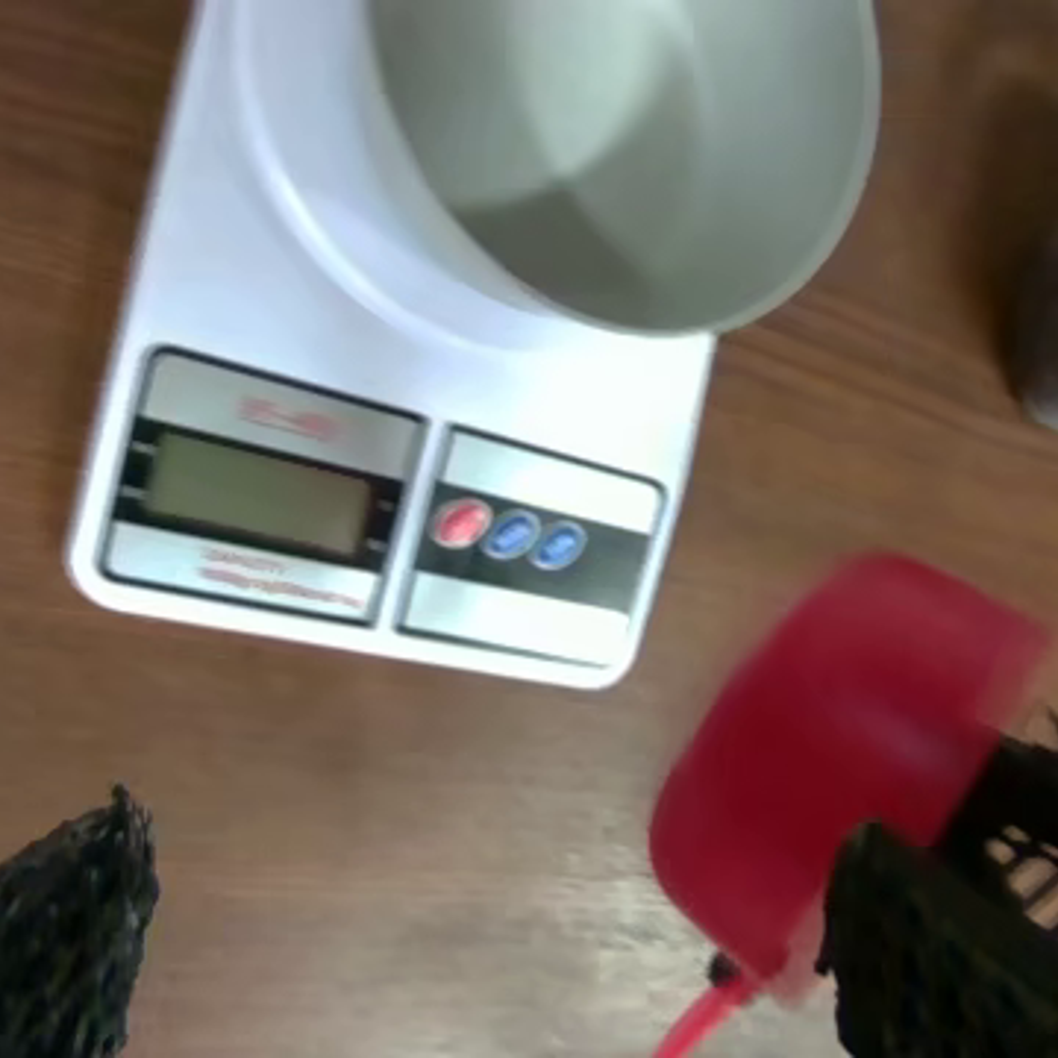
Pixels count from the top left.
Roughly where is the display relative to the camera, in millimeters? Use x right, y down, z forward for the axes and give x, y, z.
(-63, -10, 228)

